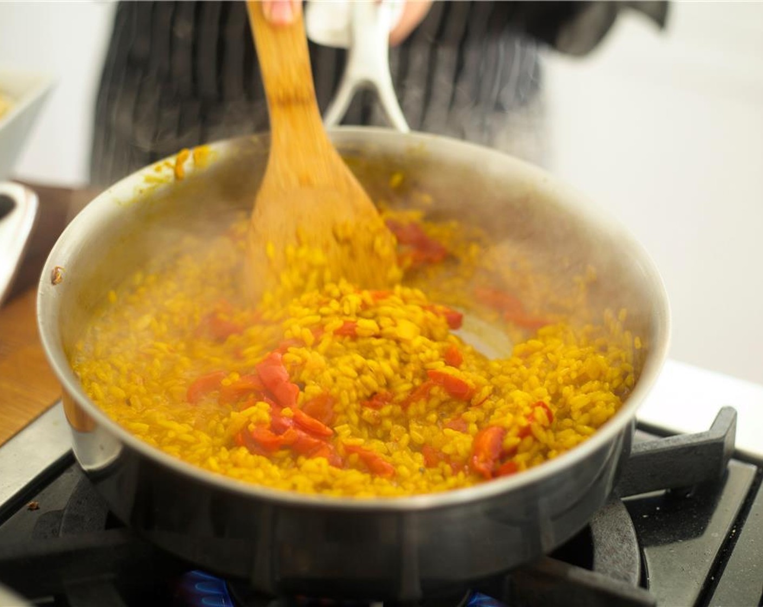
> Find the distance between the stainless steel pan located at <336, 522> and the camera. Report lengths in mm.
510
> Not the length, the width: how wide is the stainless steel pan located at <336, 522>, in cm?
25.9
